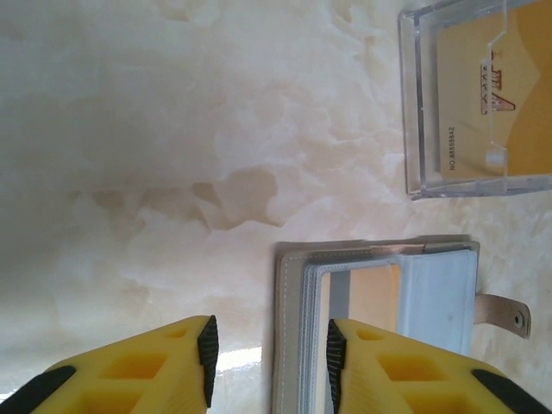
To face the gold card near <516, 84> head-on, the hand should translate 12cm right and 6cm up.
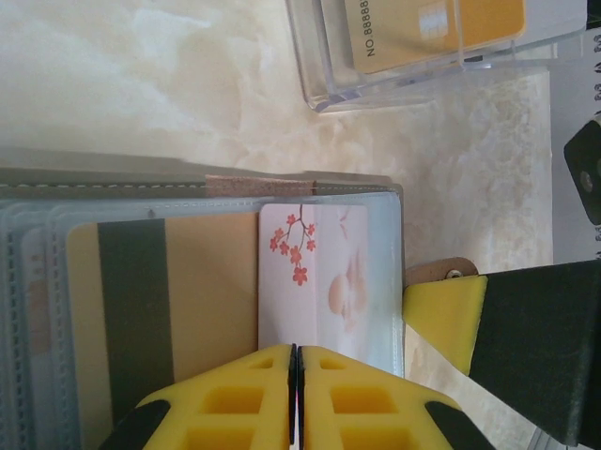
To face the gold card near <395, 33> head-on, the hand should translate 3cm right and 8cm up.
